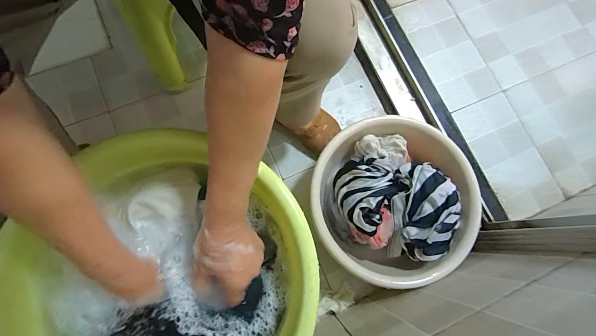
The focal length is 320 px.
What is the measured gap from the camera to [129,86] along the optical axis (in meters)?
0.74

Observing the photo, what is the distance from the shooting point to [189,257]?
0.42 metres

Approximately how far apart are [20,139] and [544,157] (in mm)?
923

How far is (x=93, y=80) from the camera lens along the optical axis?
748 millimetres

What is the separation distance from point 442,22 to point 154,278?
2.777 feet

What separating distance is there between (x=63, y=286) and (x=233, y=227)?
0.742ft

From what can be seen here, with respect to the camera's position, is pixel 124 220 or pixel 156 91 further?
pixel 156 91

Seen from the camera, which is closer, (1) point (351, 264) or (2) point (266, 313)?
(2) point (266, 313)

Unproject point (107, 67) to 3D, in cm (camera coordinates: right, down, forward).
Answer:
(-44.7, -23.5, 75.5)

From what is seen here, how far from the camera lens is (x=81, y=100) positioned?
28.57 inches

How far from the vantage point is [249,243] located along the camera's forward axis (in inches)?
15.68

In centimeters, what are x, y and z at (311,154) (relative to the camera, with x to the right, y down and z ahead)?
(3.1, -3.1, 71.8)

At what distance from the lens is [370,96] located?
76.9cm

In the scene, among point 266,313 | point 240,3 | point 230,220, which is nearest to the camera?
point 240,3

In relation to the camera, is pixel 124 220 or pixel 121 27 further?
pixel 121 27

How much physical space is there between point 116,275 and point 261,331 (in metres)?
0.19

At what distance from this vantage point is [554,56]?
0.77 m

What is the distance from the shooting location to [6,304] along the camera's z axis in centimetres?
35.0

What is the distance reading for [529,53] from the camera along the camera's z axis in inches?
30.52

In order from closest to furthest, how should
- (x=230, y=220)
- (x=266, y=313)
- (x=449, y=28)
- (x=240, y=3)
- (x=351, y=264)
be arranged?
(x=240, y=3) → (x=230, y=220) → (x=266, y=313) → (x=351, y=264) → (x=449, y=28)

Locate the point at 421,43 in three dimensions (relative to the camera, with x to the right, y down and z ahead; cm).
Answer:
(30.0, -30.2, 78.3)

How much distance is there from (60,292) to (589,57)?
1171 millimetres

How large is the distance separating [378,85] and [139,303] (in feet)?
2.12
